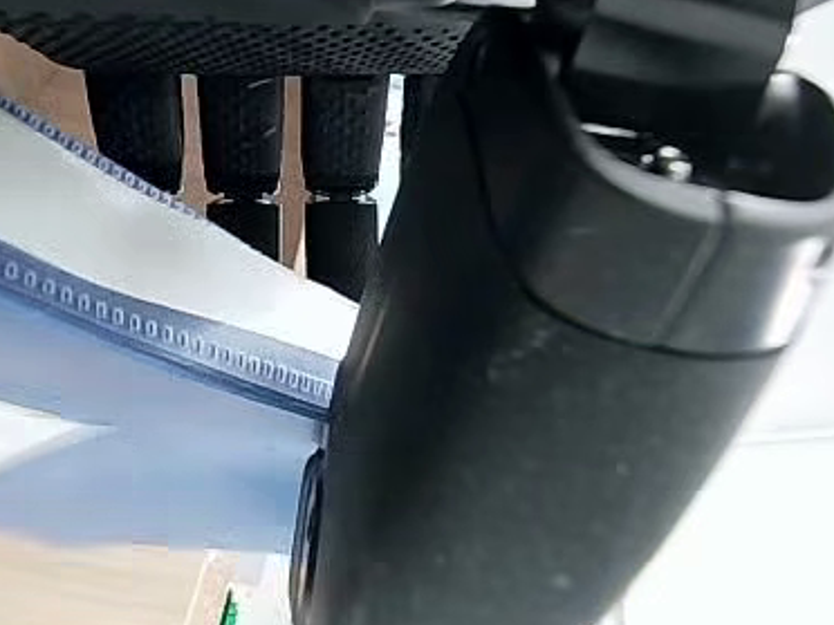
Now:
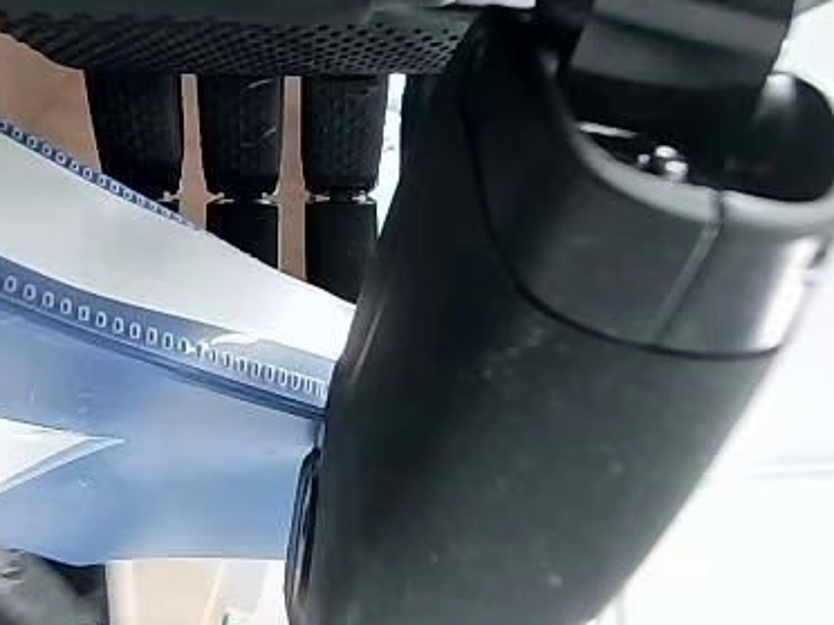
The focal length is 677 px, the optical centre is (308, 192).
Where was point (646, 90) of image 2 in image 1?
on the gripper
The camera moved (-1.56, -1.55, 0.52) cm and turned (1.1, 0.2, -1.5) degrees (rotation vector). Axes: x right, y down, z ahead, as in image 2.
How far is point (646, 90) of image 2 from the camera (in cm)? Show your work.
In image 1: it moves with the camera, so can't triangulate
Depth by eye ~ 5.6 cm
